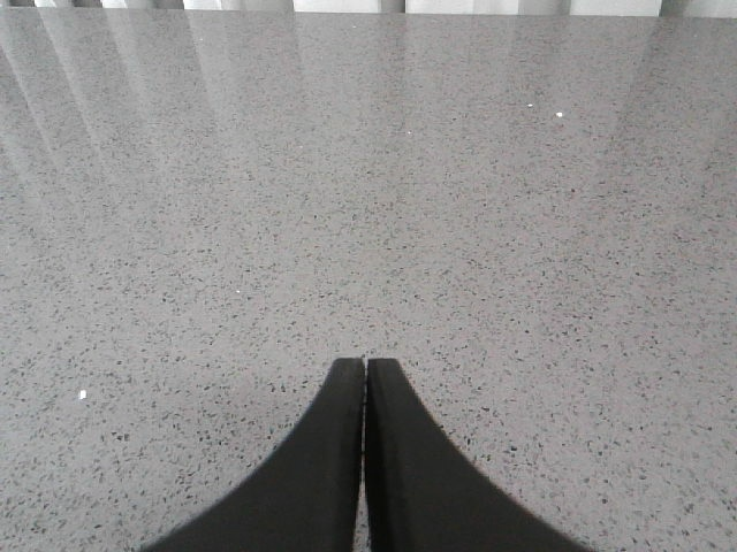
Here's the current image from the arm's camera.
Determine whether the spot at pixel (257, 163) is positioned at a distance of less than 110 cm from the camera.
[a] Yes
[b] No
[a] Yes
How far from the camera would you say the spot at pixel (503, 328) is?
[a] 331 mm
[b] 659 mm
[a] 331 mm
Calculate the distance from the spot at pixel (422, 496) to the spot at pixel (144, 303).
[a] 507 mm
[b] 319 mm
[b] 319 mm
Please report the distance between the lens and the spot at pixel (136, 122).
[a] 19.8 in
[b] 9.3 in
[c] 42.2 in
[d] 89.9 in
[a] 19.8 in
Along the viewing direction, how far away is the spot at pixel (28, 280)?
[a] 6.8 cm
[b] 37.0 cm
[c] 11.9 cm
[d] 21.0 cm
[b] 37.0 cm
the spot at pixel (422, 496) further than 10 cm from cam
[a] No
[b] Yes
[a] No
